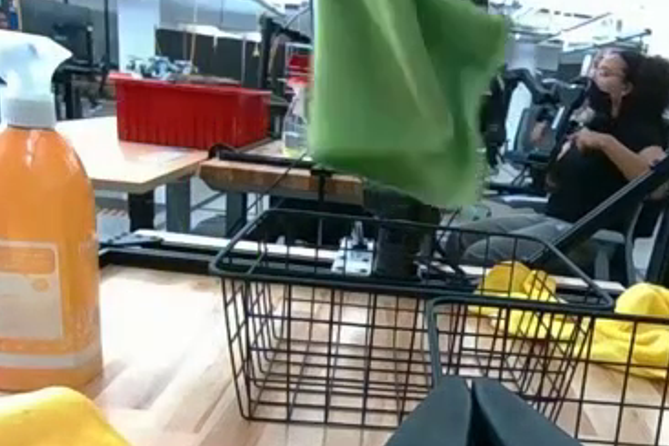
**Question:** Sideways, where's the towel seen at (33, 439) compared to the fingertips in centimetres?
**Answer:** left: 23.6 cm

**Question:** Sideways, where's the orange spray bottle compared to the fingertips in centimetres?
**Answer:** left: 28.1 cm

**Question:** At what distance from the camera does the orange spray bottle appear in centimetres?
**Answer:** 40.8 cm

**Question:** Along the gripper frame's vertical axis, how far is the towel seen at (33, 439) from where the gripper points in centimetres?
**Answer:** down: 13.4 cm

